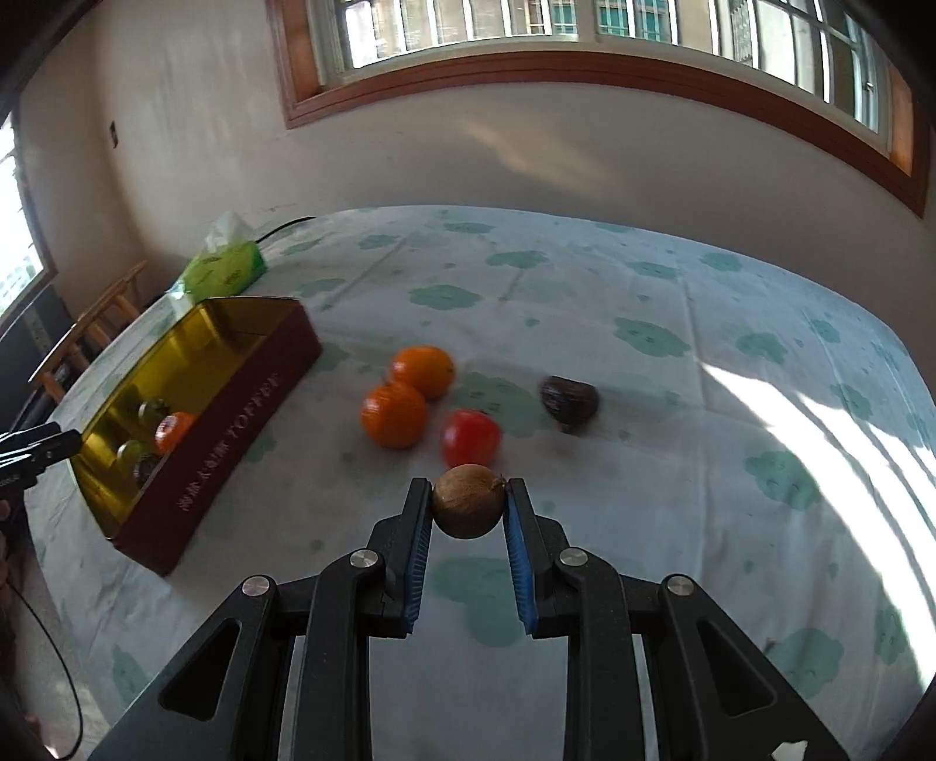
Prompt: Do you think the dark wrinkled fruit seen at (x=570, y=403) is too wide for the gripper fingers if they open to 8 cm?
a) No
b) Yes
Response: a

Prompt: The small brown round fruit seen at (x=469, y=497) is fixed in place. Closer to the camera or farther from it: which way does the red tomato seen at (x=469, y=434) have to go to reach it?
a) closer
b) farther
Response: a

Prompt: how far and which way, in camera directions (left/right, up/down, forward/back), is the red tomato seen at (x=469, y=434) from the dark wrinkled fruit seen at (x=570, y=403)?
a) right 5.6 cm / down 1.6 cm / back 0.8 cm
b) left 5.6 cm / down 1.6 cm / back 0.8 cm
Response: b

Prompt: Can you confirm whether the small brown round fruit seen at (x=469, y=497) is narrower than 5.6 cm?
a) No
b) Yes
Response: b

